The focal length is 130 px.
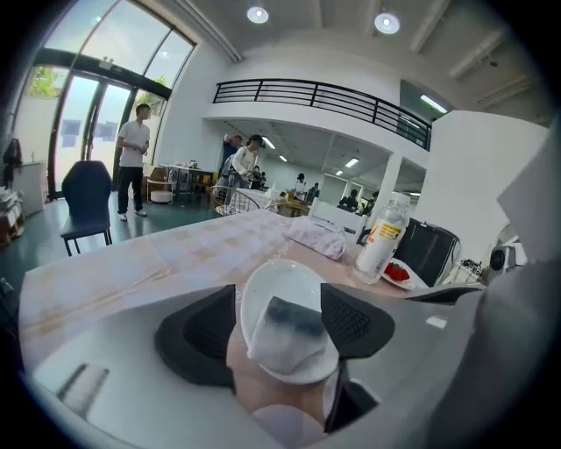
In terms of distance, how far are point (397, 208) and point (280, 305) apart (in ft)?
0.877

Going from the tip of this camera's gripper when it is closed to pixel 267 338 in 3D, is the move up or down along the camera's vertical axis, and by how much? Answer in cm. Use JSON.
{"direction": "down", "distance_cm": 4.8}

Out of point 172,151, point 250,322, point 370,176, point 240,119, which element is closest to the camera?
point 250,322

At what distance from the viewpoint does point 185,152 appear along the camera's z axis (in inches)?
112.12

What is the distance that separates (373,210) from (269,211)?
2.906 m

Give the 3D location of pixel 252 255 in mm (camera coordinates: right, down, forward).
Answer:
(-51, 61, 232)

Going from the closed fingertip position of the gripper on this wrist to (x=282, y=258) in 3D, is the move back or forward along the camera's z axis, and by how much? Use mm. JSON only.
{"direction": "forward", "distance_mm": 145}

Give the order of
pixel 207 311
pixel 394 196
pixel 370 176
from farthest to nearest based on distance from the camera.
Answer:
1. pixel 370 176
2. pixel 394 196
3. pixel 207 311

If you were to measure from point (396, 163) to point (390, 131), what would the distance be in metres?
0.793

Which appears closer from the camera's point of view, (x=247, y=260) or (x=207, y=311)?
(x=207, y=311)

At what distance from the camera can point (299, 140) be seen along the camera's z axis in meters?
3.684

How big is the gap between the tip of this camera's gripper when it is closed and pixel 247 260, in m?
0.125

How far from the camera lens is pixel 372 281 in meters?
0.232

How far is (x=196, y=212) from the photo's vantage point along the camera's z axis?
227.2 centimetres

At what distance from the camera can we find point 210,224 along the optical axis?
30.0 centimetres

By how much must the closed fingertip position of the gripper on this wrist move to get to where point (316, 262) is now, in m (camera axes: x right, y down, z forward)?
(0.069, 0.035, 0.162)

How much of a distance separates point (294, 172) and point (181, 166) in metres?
3.450

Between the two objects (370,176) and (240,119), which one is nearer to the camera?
(240,119)

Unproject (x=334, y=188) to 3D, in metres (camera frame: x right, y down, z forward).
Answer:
(1.867, -1.163, 4.299)

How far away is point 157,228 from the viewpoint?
1.413m

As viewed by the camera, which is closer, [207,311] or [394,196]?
[207,311]

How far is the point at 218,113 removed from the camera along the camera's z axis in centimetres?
287.8

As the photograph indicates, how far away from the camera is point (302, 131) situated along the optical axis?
10.137 feet

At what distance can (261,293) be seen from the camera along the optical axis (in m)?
0.145

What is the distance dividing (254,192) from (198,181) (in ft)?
5.817

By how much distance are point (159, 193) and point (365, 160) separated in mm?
5104

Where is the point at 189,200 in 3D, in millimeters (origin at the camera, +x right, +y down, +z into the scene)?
(-2035, -483, 2626)
